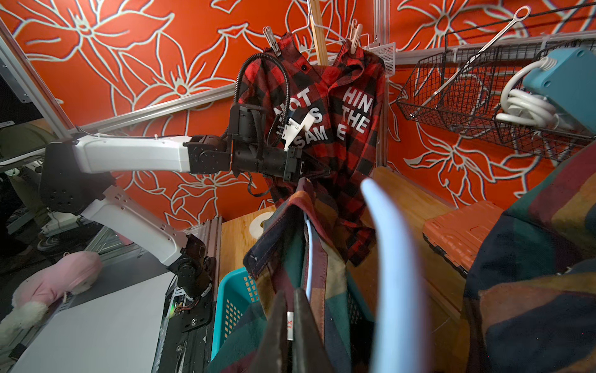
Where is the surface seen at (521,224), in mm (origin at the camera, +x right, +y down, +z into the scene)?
(298, 51, 270)

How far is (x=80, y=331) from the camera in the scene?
55.3cm

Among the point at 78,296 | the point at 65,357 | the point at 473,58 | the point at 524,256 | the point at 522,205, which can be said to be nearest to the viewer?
the point at 522,205

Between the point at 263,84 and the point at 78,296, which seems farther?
the point at 78,296

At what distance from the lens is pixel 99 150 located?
353 millimetres

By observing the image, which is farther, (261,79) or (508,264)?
(261,79)

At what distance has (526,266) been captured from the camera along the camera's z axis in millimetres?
281

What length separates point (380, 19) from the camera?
696mm

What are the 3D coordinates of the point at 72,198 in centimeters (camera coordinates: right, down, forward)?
(-37.7, 2.7, 35.8)

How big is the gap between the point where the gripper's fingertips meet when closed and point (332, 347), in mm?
104

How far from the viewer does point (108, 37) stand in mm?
563

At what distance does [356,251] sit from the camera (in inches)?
21.74

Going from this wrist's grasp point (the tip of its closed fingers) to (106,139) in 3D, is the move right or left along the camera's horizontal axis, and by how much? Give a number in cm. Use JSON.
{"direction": "left", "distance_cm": 32.5}

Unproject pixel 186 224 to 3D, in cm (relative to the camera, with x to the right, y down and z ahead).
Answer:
(-42.5, 15.9, 84.2)

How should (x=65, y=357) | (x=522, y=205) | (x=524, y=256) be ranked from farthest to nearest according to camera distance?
(x=65, y=357) > (x=524, y=256) > (x=522, y=205)

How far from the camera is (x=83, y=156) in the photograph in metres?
0.346

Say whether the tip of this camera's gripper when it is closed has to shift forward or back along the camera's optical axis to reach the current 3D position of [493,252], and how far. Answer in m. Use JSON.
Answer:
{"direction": "forward", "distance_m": 0.207}

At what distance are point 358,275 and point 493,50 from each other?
0.525m

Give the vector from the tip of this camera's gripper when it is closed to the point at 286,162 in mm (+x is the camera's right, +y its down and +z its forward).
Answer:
(-10, -87, 317)

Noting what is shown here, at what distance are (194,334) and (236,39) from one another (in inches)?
29.46

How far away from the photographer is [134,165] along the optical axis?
1.232ft

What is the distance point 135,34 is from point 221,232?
1.998ft

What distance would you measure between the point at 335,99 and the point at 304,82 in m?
0.090

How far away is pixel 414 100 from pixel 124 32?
0.874 metres

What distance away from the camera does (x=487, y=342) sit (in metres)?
0.154

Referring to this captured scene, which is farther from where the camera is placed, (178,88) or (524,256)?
(178,88)

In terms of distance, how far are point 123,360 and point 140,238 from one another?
0.267 metres
